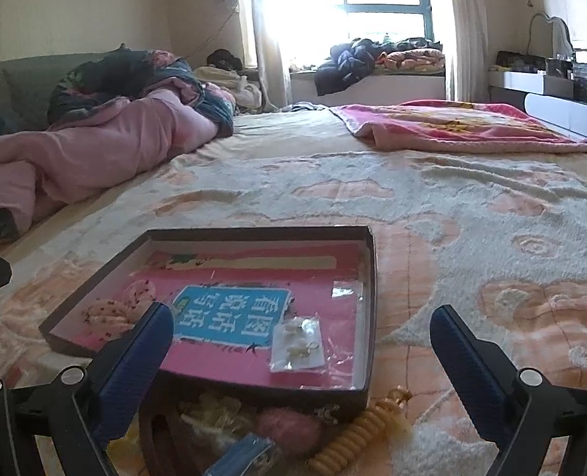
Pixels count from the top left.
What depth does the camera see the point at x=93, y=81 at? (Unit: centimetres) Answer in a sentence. The point at x=93, y=81 has a depth from the camera of 102.3 cm.
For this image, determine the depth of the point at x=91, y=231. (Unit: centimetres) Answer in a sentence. The point at x=91, y=231 sits 52.6 cm from the camera.
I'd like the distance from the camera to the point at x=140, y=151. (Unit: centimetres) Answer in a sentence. From where the picture was taken, the point at x=140, y=151 is about 81.5 cm away.
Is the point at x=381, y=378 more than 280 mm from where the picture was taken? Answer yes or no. no
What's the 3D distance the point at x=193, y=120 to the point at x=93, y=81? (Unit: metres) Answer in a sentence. A straight line from the point at x=193, y=120 to the point at x=93, y=81 would be 0.534 m long.
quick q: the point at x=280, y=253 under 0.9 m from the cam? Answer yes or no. yes
